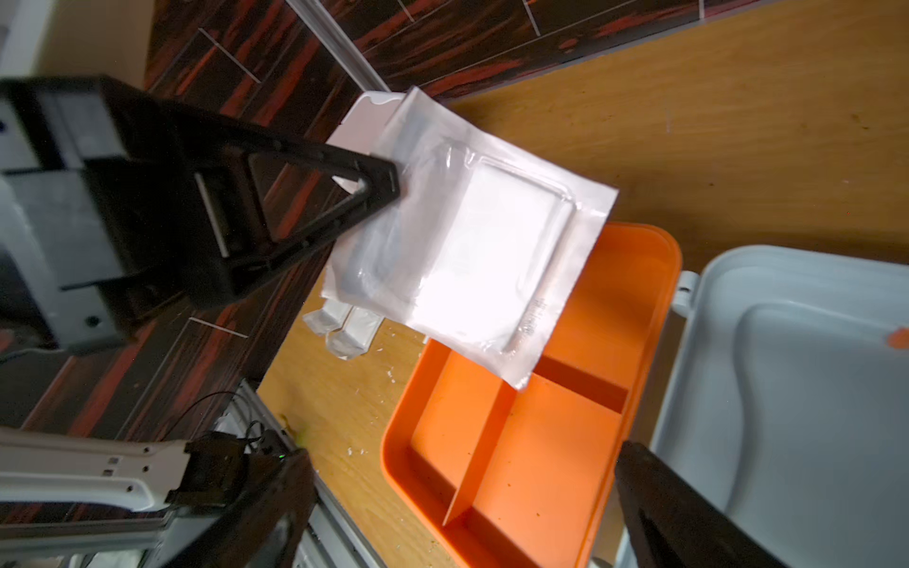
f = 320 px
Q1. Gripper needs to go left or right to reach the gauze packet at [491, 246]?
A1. right

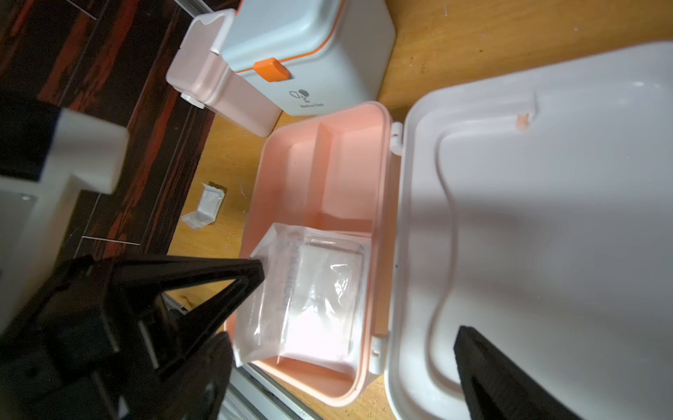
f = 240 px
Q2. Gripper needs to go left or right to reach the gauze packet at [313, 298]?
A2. left

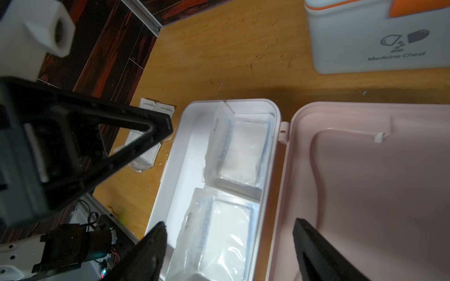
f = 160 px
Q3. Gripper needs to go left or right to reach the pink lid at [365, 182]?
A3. right

